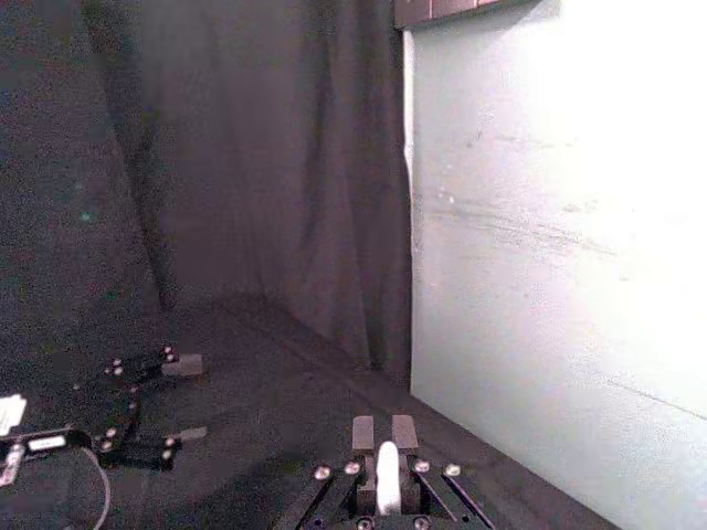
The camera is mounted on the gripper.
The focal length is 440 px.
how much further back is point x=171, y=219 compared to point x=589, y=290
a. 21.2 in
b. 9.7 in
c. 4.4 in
c
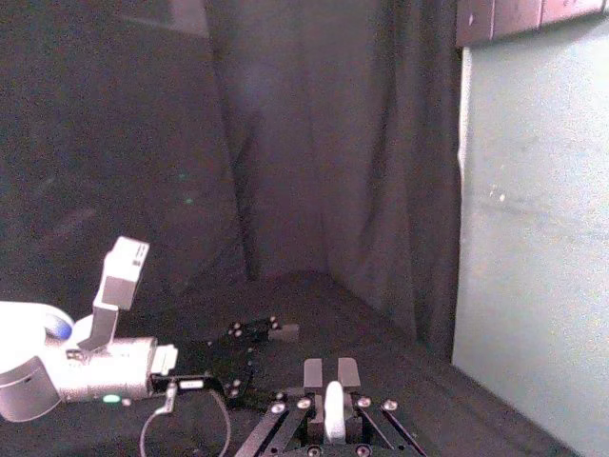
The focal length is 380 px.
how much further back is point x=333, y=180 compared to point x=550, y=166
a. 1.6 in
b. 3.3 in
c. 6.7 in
c
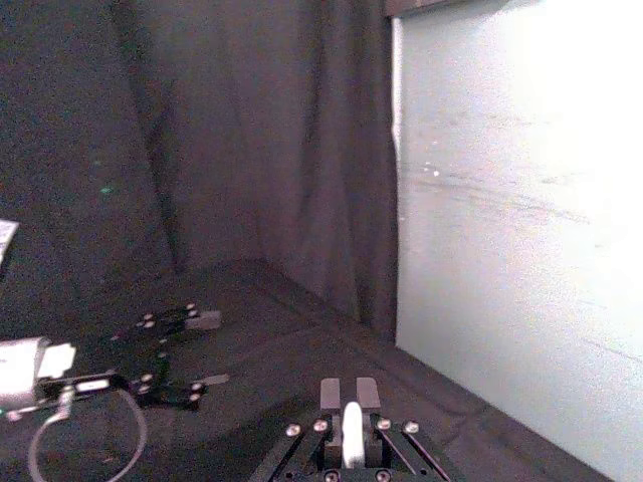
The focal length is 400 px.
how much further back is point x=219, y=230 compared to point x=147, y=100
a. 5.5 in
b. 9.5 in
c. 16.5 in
a
